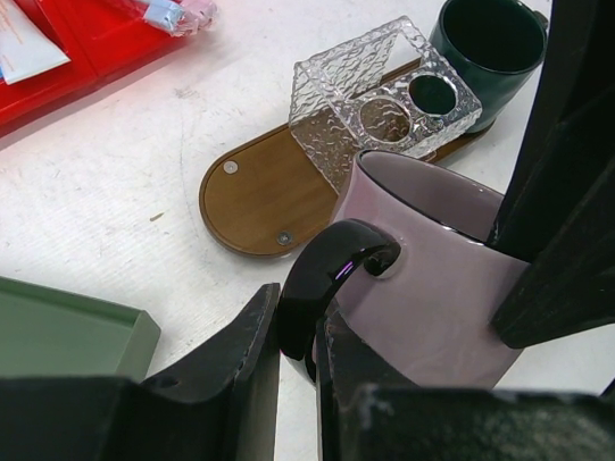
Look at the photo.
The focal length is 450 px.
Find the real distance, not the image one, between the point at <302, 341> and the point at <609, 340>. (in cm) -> approximately 37.8 cm
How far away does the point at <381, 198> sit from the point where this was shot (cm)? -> approximately 13.9 cm
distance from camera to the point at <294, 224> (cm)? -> approximately 36.1 cm
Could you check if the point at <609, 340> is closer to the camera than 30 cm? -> nope
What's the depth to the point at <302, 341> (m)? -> approximately 0.121 m
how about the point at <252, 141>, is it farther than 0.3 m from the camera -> yep
